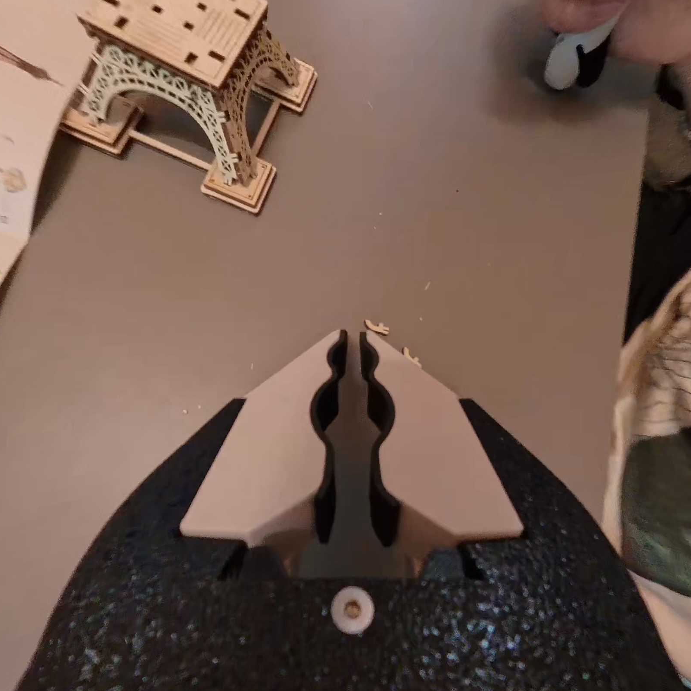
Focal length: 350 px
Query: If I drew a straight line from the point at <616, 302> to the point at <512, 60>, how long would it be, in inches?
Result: About 6.1 inches.
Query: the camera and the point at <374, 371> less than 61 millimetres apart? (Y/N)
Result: N.
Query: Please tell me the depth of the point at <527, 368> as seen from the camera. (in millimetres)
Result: About 173 millimetres.
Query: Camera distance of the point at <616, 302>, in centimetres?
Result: About 19.3 centimetres.
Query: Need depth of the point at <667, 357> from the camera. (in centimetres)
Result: About 21.0 centimetres.
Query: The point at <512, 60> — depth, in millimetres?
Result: About 219 millimetres.
